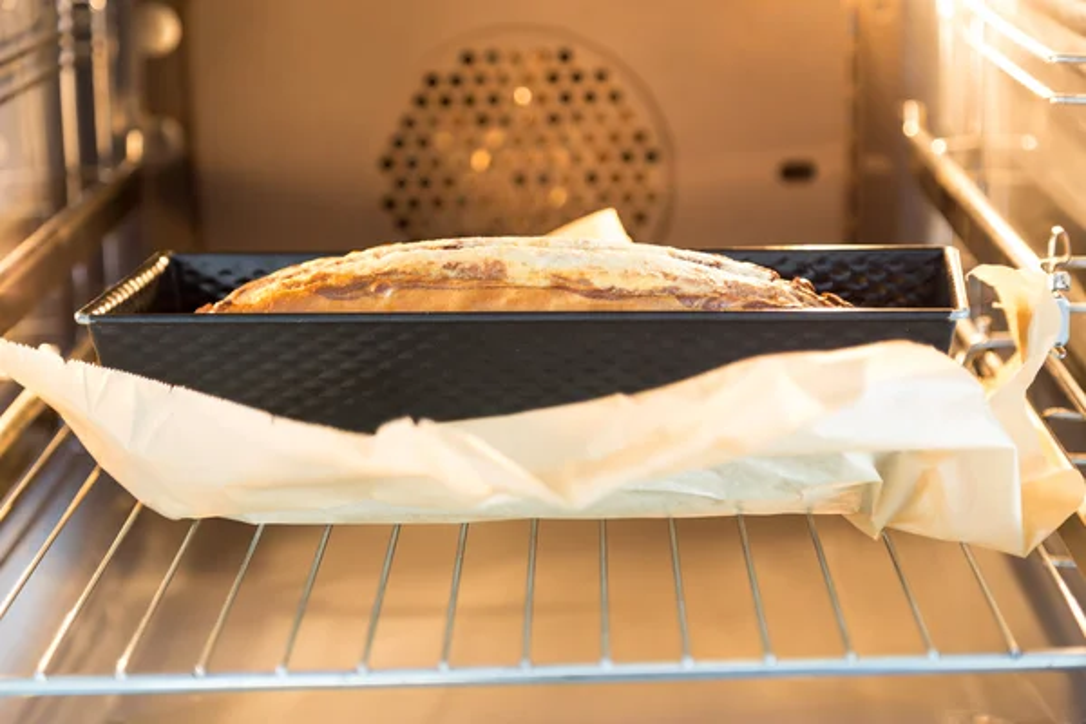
Which is the bigger of the two objects in reality, the baked loaf near [523, 281] or the black loaf pan near [496, 341]?
Answer:
The black loaf pan
How far is it from the black loaf pan near [496, 341] over to the baked loaf near [523, 281]? Answer in inches.
Answer:
Approx. 1.2 inches
